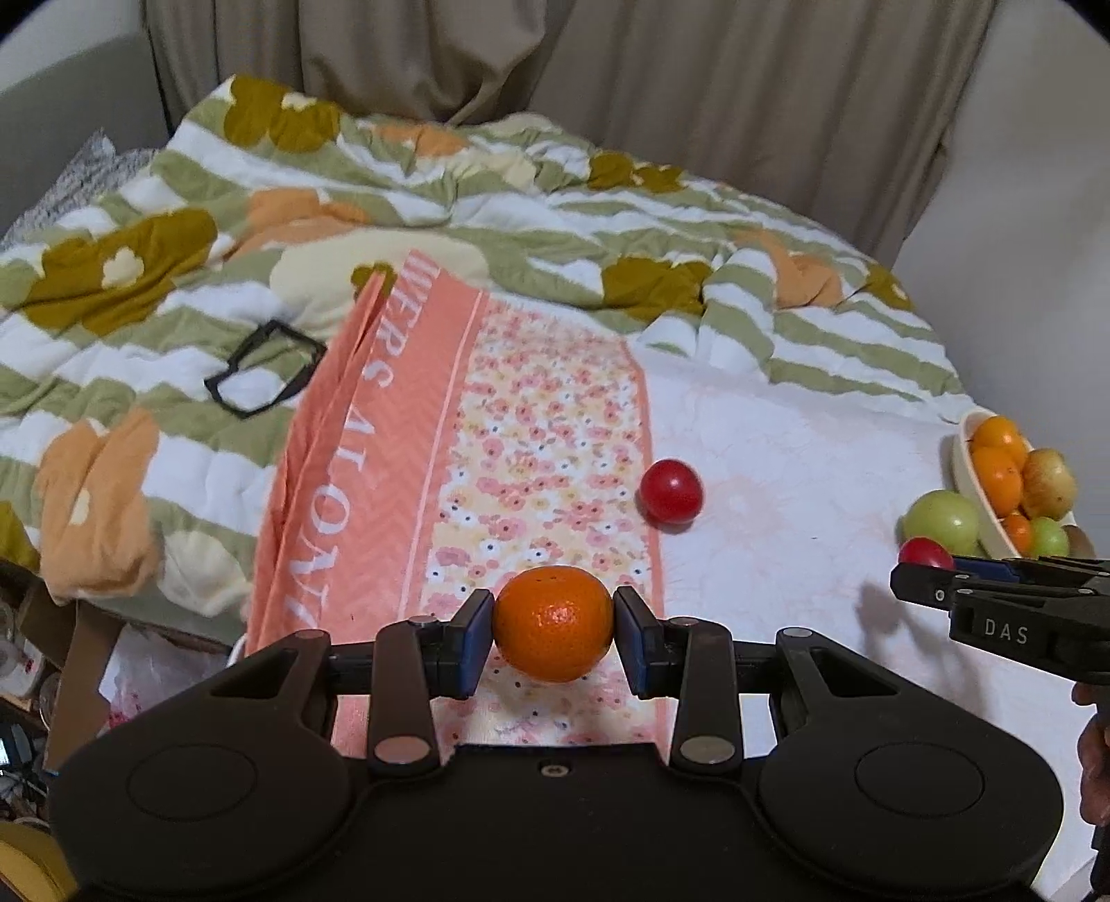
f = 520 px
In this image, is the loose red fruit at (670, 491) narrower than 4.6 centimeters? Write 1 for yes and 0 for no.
1

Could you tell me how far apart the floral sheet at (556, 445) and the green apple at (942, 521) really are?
About 24.0 centimeters

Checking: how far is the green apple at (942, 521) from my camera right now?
About 25.0 centimeters

